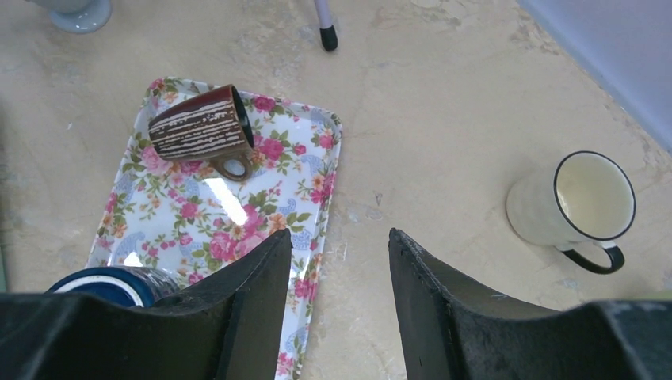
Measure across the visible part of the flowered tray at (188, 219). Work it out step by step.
Physical size ~ 21.3 cm
Opposite edges: (107, 203), (322, 248)
Size in the image = sqrt((322 - 107)**2 + (248 - 203)**2) = 220 px
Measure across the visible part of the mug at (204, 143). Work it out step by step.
Physical size ~ 9.1 cm
Opposite edges: (162, 159), (251, 126)
Size in the image = sqrt((251 - 162)**2 + (159 - 126)**2) = 95 px
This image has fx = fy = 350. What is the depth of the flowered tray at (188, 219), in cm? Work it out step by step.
Depth = focal length * physical size / size in the image = 350 * 21.3 / 220 = 33.9 cm
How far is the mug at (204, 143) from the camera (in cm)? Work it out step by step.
Depth = focal length * physical size / size in the image = 350 * 9.1 / 95 = 33.5 cm
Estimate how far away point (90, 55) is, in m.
0.378
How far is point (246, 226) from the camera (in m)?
0.353
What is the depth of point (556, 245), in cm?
37.7
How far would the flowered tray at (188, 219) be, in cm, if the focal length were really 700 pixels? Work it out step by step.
Depth = focal length * physical size / size in the image = 700 * 21.3 / 220 = 67.8 cm
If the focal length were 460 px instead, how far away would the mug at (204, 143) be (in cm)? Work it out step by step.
Depth = focal length * physical size / size in the image = 460 * 9.1 / 95 = 44.1 cm
